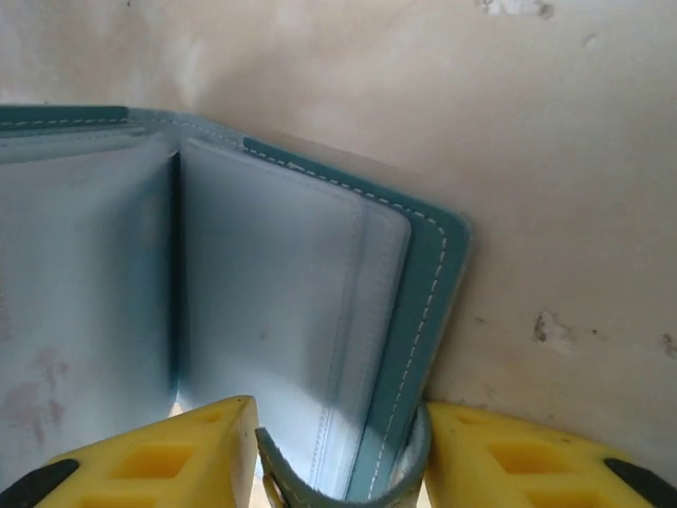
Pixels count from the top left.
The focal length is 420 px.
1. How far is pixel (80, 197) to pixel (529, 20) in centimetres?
8.9
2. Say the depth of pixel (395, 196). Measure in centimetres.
7.9
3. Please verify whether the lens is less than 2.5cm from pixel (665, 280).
no
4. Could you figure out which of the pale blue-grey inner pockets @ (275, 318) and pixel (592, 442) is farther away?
pale blue-grey inner pockets @ (275, 318)
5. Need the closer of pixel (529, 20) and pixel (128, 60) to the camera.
pixel (529, 20)
